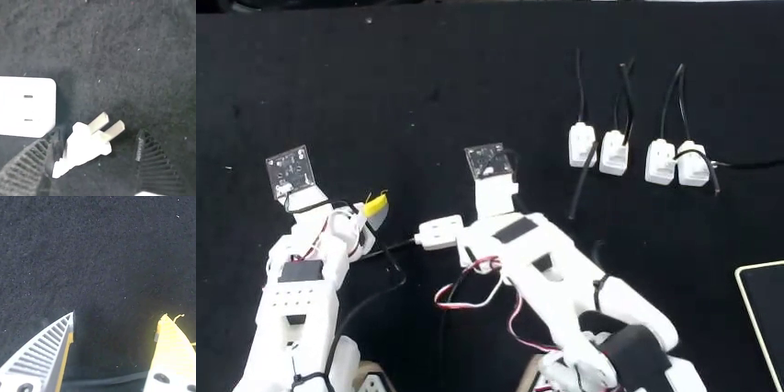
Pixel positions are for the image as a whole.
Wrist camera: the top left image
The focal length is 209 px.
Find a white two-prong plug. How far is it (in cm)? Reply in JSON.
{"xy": [89, 141], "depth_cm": 11.5}
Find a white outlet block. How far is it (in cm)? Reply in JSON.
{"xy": [6, 106], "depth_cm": 10.4}
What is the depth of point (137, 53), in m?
0.109
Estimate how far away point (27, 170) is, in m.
0.093
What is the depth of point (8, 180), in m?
0.087
